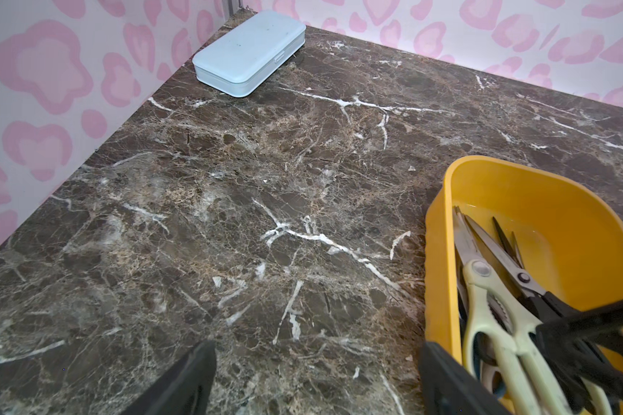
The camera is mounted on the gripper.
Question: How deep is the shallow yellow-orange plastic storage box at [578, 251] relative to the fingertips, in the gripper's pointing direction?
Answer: 13.8 cm

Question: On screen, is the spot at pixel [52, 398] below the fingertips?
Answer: Yes

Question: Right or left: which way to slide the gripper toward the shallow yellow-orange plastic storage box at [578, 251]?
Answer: Right

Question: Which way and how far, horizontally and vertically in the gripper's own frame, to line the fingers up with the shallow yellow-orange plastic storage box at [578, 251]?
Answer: Right by 26.1 cm and down by 5.0 cm

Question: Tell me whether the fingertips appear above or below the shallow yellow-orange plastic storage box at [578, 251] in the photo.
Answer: Below

